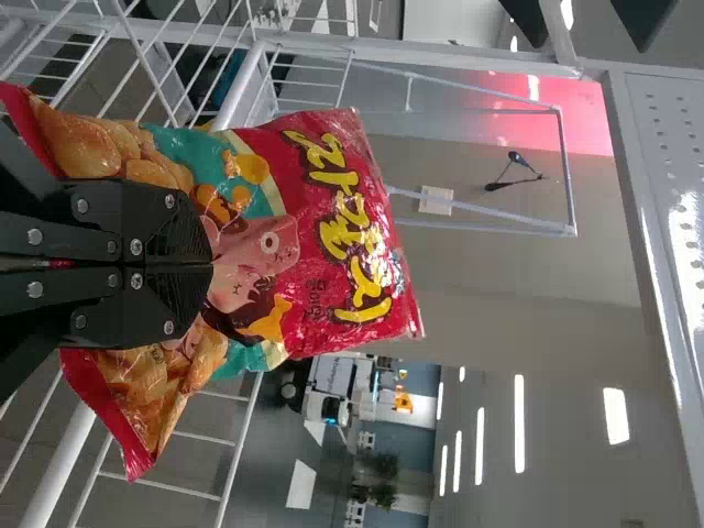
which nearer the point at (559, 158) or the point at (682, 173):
the point at (682, 173)
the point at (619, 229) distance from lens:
1.50 m
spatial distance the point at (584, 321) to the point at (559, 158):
0.66 m
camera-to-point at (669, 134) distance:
0.36 m
